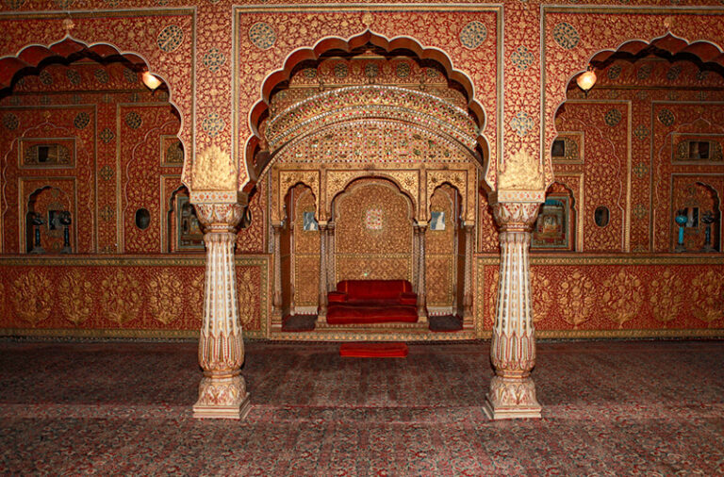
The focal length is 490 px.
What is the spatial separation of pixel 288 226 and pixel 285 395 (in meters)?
5.05

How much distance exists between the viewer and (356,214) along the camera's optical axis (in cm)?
1017

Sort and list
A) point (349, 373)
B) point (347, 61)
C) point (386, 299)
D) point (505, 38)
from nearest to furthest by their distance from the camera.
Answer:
point (505, 38)
point (349, 373)
point (347, 61)
point (386, 299)

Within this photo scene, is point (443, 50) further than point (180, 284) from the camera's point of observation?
No

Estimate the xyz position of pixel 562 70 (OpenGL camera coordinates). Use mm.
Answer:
(1885, 1584, -4645)

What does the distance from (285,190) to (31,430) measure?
207 inches

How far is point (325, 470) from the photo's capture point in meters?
3.70

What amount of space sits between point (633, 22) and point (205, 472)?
17.6 ft

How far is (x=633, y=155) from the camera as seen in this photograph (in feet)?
27.0

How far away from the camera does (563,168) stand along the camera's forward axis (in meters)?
8.27

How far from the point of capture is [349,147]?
8688mm

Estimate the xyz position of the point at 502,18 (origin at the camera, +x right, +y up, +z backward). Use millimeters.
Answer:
(1324, 2068, -4637)

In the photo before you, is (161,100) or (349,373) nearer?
(349,373)

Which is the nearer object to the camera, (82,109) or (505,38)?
(505,38)

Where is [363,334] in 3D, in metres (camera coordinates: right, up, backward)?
(0.02, -1.59, -8.18)

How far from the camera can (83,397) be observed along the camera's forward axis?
525cm

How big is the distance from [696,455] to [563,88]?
331 centimetres

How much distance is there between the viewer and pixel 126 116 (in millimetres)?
8320

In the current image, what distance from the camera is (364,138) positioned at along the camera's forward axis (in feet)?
28.5

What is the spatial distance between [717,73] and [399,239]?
609 centimetres

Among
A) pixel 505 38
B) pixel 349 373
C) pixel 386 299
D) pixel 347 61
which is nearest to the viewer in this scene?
pixel 505 38

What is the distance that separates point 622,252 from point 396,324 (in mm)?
3972

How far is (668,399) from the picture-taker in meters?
5.15
